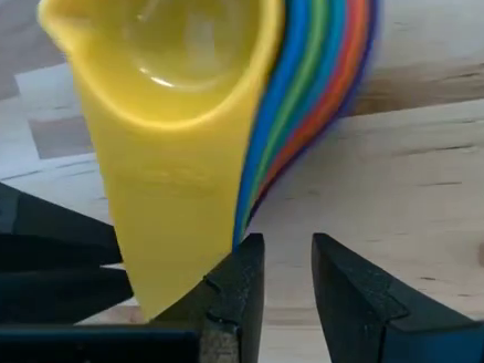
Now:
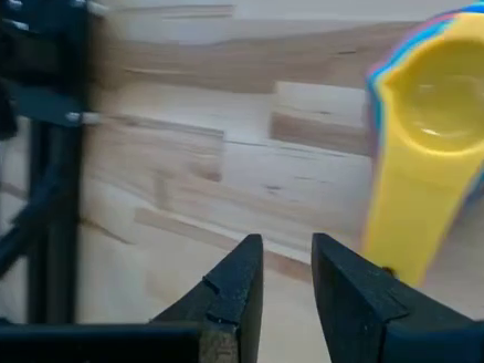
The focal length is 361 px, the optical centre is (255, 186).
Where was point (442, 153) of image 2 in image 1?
[179, 118]
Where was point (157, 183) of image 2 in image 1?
out of view
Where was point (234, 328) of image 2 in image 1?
on the gripper
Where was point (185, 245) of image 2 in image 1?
hidden
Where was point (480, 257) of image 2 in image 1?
[349, 229]
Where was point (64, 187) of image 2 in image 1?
out of view
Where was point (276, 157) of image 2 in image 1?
[61, 183]
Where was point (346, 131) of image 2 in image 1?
hidden
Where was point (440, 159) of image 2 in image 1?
[180, 131]
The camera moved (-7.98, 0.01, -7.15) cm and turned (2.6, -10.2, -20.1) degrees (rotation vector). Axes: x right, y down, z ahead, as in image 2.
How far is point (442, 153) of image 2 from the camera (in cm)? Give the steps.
Same point in image 1: (179, 118)
Lens distortion: small
Without the rotation = (179, 118) rotated by (-2.6, 10.2, 20.1) degrees = (268, 125)
Parallax in x = 268 - 442 = -174 px
Pixels from centre = 268 - 255 = 13 px
Depth = (focal length * move right - pixels from centre * move ahead) / parallax = (361 * (-7.98) - 13 * (-7.15)) / (-174) = (-2880.78 - (-92.95)) / (-174) = -2787.83 / (-174) = 16.0 cm
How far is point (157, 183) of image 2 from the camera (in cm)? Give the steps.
Same point in image 1: out of view, so can't triangulate
Depth by eye ~ 34.2 cm
